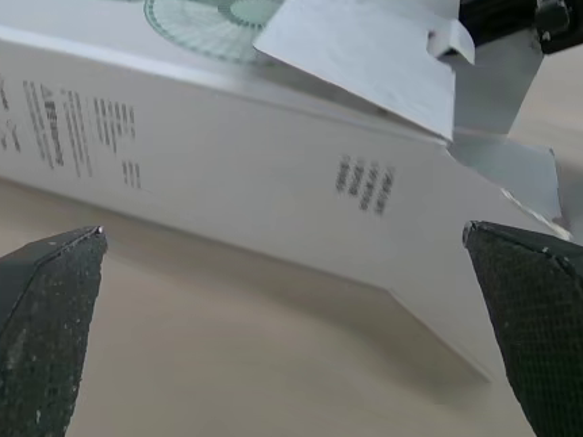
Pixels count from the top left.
1. Report the depth value at point (294, 256). Measure in m.
The depth is 0.245 m.
2. Which one is more in the foreground, point (406, 406) or point (409, 26)?
Pretty sure it's point (406, 406).
3. Any idea how far point (409, 26) is from point (406, 406) (m)?
Looks like 0.166 m.
4. Of point (398, 429) and point (256, 276), which is a longer way from the camera?
It's point (256, 276).
